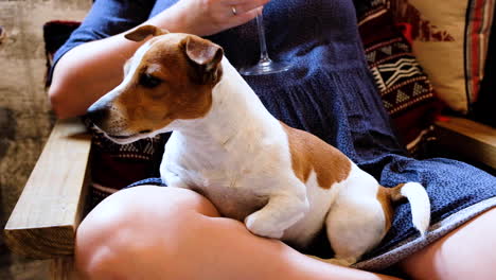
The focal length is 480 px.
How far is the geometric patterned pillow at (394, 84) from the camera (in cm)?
129.3
